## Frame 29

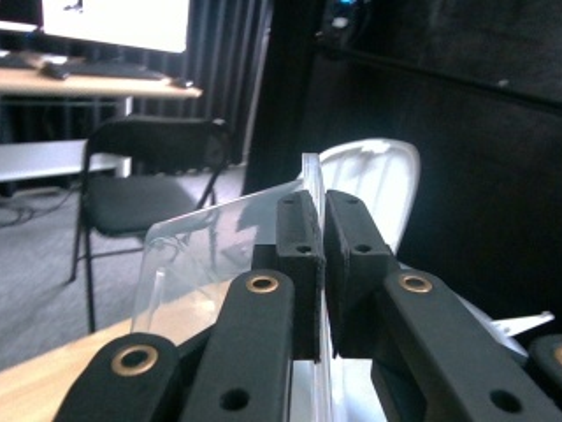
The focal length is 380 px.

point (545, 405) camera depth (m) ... 0.05
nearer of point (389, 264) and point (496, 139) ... point (389, 264)
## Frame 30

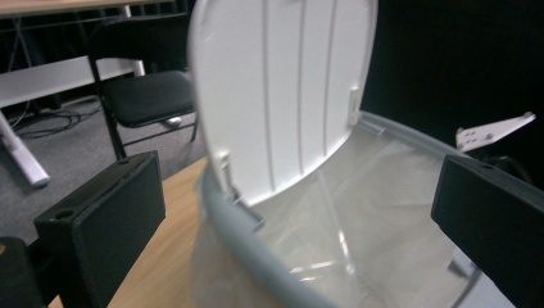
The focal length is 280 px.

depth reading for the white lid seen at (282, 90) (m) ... 0.18
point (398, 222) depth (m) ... 0.28
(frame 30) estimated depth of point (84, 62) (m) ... 1.57
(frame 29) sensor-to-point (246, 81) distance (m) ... 2.63
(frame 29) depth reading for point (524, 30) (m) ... 1.11
